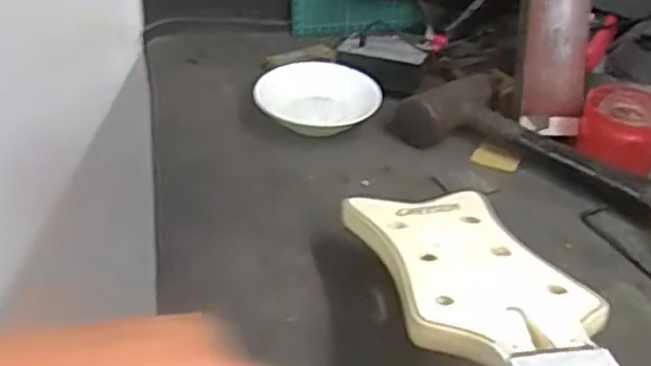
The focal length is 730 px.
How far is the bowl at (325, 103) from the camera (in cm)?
62.3
